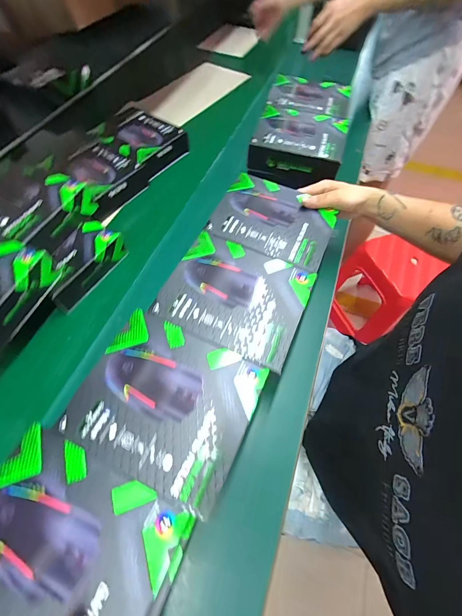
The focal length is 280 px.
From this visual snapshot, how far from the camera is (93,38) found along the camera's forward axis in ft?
3.632

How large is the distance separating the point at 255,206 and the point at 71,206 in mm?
311

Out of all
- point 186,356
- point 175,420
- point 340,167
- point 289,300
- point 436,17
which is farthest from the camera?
point 436,17

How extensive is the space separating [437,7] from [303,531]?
1055mm

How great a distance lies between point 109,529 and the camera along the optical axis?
0.248 metres

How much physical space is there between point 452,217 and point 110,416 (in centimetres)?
52.7

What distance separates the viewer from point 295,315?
362mm

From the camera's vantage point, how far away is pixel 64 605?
0.222 m

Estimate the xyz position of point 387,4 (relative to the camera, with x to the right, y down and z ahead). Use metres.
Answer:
(0.340, -0.662, 0.609)

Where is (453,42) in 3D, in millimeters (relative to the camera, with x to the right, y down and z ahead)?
(528, -629, 662)

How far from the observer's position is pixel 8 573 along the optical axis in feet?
0.757

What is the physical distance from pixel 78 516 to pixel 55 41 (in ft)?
5.381

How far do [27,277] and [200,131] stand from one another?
59.3cm

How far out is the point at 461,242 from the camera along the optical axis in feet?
1.340

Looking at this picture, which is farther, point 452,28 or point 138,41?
point 138,41

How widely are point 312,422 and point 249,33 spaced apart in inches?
49.62

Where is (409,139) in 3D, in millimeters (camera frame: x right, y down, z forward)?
(527, -499, 825)

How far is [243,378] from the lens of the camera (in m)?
0.316

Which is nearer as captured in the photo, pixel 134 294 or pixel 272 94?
pixel 134 294

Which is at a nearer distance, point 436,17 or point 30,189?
point 30,189

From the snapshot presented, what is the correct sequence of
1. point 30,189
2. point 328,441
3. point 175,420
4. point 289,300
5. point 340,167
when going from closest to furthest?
point 175,420, point 289,300, point 328,441, point 30,189, point 340,167

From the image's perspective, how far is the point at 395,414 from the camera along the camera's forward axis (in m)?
0.264

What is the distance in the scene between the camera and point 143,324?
0.343m
